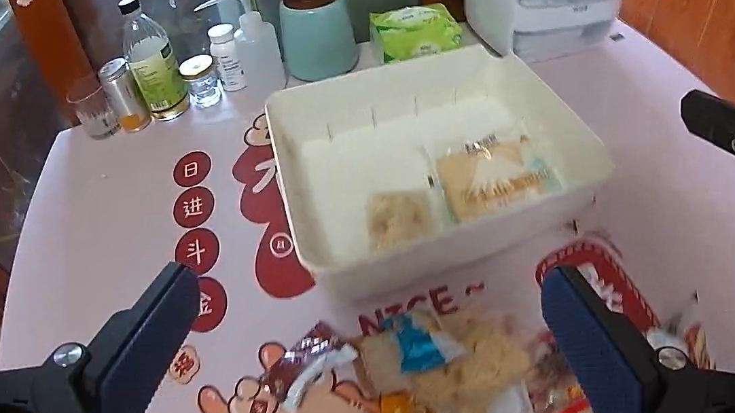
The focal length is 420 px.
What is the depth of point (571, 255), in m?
0.382
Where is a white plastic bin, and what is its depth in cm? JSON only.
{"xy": [300, 124], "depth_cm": 50.3}
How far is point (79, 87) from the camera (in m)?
0.545
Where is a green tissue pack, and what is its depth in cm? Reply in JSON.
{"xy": [416, 32], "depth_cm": 59.5}
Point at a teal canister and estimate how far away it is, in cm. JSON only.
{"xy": [317, 29], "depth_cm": 56.3}
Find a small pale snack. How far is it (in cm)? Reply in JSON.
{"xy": [399, 219], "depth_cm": 40.3}
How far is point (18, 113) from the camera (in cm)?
67.5
